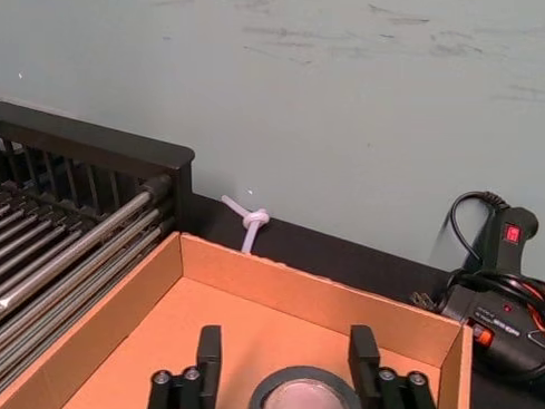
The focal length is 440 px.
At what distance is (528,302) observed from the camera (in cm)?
26.5

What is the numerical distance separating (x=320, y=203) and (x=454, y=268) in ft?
0.400

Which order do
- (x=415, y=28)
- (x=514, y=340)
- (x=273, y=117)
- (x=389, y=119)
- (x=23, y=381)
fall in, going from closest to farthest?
(x=23, y=381)
(x=514, y=340)
(x=415, y=28)
(x=389, y=119)
(x=273, y=117)

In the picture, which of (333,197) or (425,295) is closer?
(425,295)

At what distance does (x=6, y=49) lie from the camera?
0.474 metres

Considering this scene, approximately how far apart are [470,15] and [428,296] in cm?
19.5

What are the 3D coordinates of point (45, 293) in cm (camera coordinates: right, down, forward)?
(-11.7, 4.6, 22.4)

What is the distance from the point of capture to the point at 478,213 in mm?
325

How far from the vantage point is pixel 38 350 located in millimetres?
224

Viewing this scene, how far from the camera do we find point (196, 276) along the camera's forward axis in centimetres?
32.7

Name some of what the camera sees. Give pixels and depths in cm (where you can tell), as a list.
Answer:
- black glue gun [514, 305]: 26.5 cm
- silver tape [302, 396]: 23.2 cm
- knotted white tie [252, 221]

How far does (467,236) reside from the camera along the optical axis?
0.338 metres

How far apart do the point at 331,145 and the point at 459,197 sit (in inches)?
4.12

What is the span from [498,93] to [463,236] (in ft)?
0.365

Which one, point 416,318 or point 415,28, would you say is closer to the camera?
point 416,318

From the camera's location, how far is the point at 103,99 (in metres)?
0.444

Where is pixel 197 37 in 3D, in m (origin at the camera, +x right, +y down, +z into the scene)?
(-0.061, -0.138, 0.362)

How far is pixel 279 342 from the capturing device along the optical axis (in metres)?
0.285
